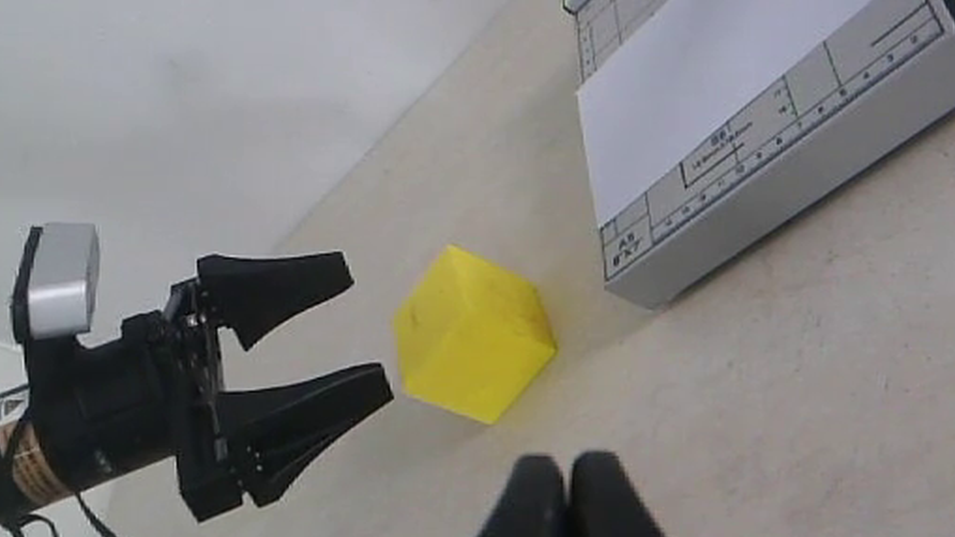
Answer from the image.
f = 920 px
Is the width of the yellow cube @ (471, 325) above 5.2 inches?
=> No
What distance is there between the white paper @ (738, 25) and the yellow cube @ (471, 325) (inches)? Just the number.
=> 7.6
